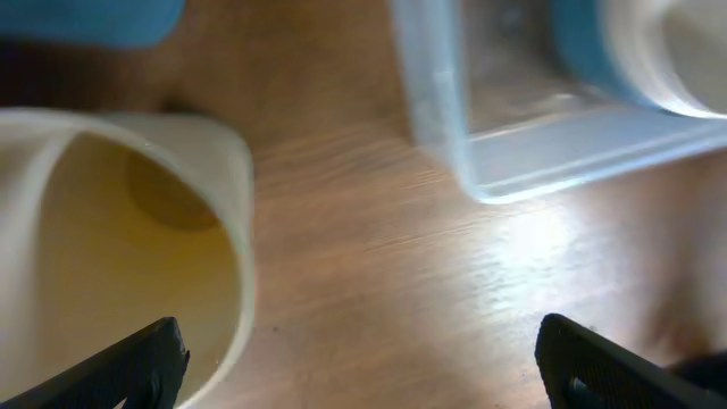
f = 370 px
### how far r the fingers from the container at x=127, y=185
8.5 in

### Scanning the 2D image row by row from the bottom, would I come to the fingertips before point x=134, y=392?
no

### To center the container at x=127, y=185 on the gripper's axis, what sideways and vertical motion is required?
left: 6.1 in, down: 0.8 in

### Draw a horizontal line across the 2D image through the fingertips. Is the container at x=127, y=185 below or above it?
above

